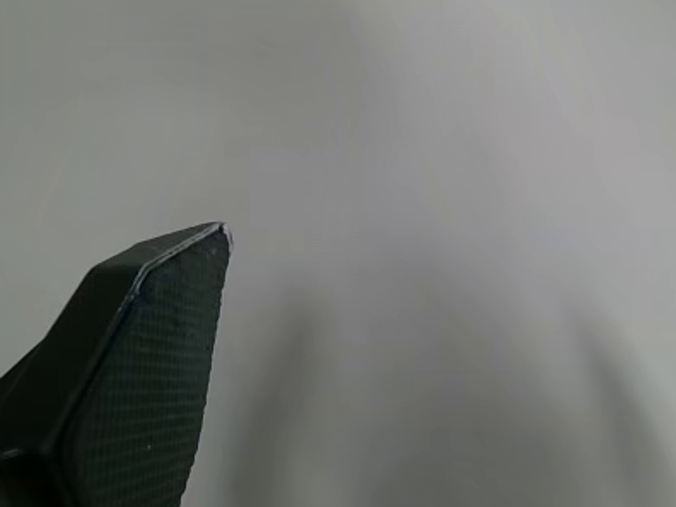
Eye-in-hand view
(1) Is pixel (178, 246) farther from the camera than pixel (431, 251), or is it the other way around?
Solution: pixel (431, 251)
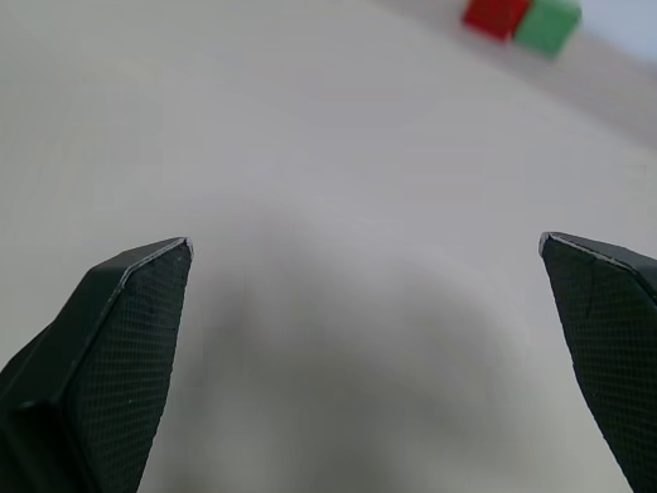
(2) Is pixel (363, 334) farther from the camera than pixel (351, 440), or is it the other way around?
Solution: pixel (363, 334)
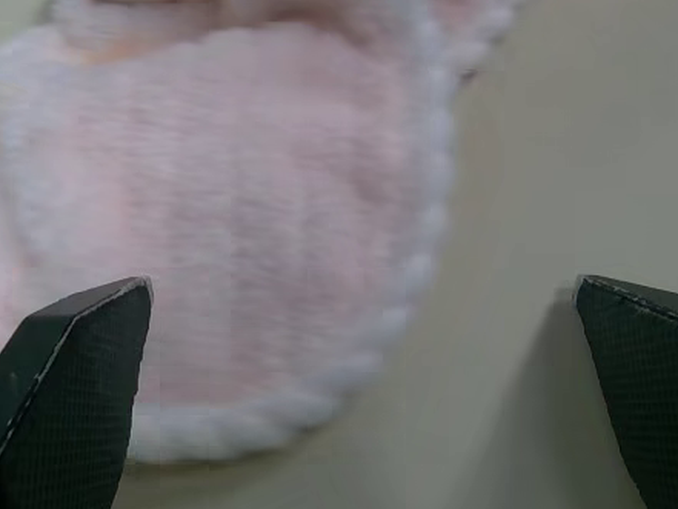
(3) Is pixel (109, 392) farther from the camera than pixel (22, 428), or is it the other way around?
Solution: pixel (109, 392)
